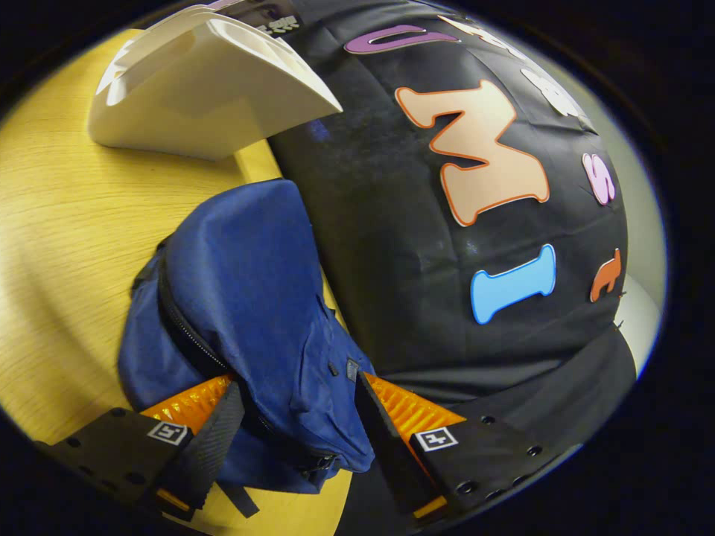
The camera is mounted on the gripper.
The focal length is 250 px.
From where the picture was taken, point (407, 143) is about 418 millimeters away.
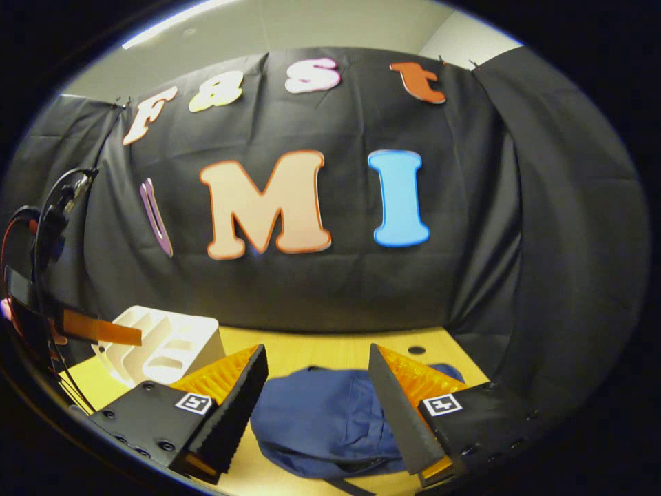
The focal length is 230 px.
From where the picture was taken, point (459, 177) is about 534 millimeters away.
